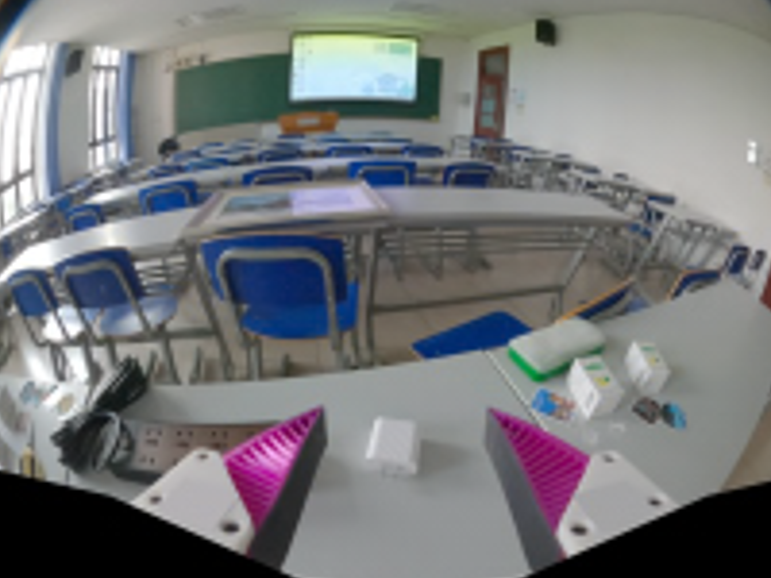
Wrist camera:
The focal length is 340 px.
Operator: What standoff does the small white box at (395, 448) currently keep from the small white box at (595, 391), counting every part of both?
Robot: Around 8.4 inches.
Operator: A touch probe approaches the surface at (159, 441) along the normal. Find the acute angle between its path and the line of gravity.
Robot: Around 6°.
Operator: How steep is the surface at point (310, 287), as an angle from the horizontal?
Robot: Around 83°.
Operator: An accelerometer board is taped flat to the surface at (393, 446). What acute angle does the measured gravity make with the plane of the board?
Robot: Around 79°.
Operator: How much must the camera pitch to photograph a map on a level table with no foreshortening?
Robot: Around 60°.
